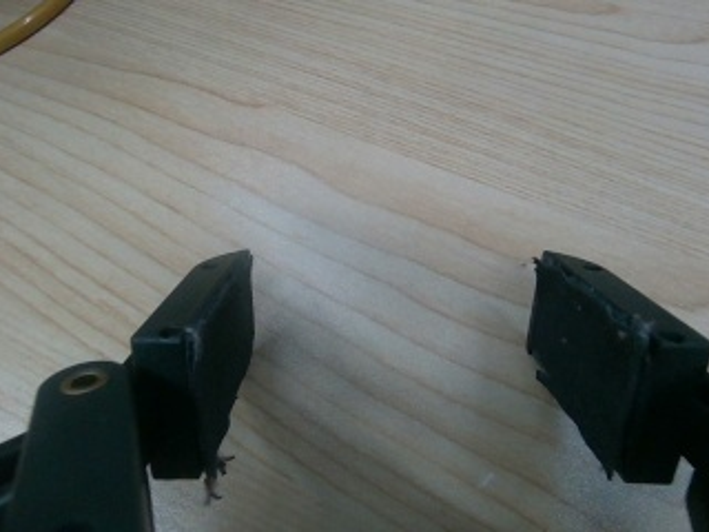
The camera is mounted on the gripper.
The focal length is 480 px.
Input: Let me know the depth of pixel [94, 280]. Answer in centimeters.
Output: Pixel [94, 280] sits about 11.7 centimeters away.
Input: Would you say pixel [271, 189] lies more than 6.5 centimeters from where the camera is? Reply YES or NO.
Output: YES
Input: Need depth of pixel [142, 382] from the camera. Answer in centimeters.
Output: I'd estimate 6.2 centimeters.
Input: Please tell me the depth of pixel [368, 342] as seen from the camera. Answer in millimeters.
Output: Depth: 108 millimeters.
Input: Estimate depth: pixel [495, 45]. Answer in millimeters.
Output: Somewhere near 158 millimeters.
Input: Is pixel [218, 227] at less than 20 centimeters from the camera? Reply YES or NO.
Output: YES
